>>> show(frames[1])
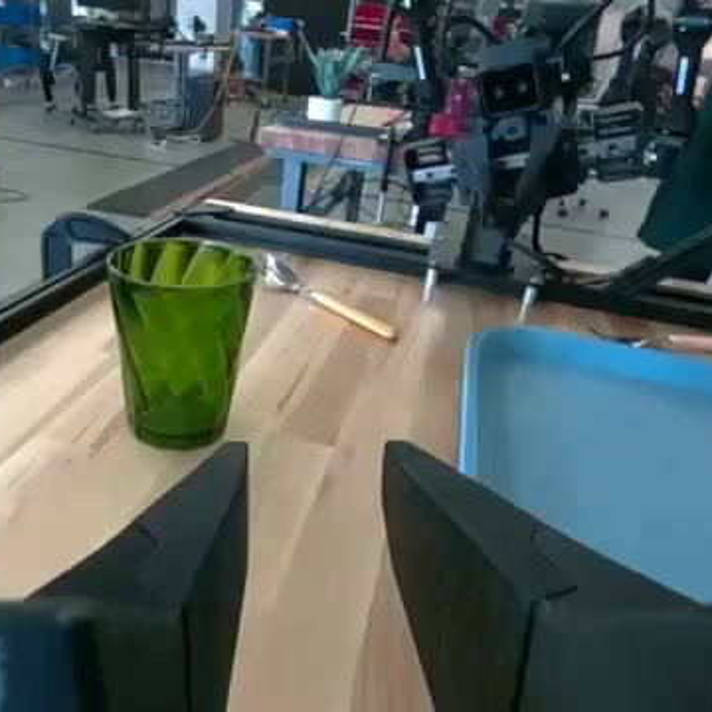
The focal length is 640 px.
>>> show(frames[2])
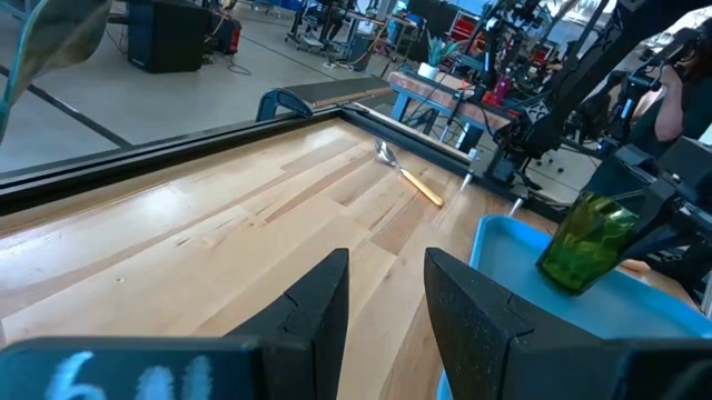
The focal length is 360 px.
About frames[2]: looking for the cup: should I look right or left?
right
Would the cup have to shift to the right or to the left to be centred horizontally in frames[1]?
right
